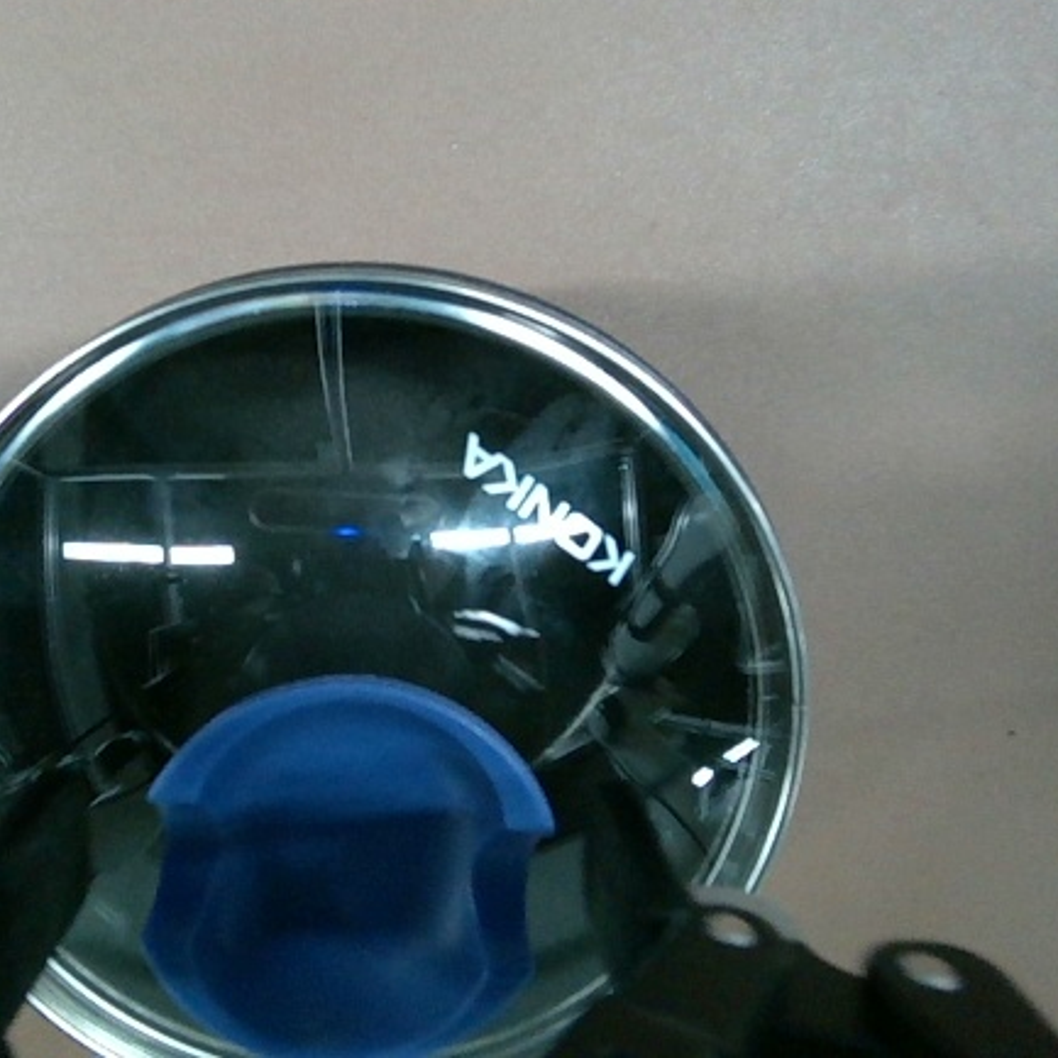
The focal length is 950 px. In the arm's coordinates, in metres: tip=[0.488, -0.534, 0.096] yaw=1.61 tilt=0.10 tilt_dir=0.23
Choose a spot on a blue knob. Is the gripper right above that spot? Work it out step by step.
Blue knob: pixel (353, 824)
Where the gripper would land: (336, 840)
Error right in the image ≈ 0.004 m
Error up in the image ≈ 0.018 m
Image right, in the arm's axes = (cos(yaw), sin(yaw)) = (cos(1.61), sin(1.61)) = (-0.039, 0.999)
Image up, in the arm's axes = (-sin(yaw), cos(yaw)) = (-0.999, -0.039)
Move = error right * image right + error up * image up = 0.004 * (-0.039, 0.999) + 0.018 * (-0.999, -0.039) = (-0.018, 0.003) m
Goal = tip + move = (0.488, -0.534) + (-0.018, 0.003) = (0.470, -0.531) m
Distance to move = sqrt((-0.018)^2 + 0.003^2) = 0.018 m
Lined up (within 0.02 m)? 0.018 < 0.02, so yes
